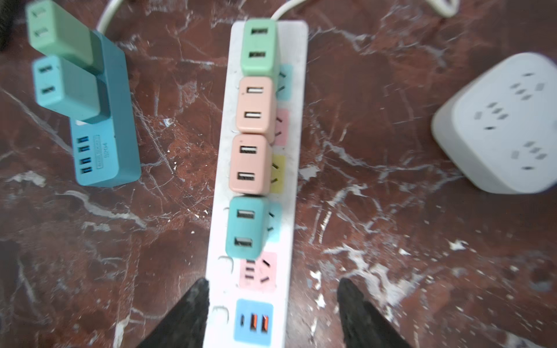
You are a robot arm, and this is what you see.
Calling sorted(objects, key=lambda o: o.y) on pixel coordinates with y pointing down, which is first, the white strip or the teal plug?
the white strip
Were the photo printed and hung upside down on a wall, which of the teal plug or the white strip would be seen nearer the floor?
the white strip
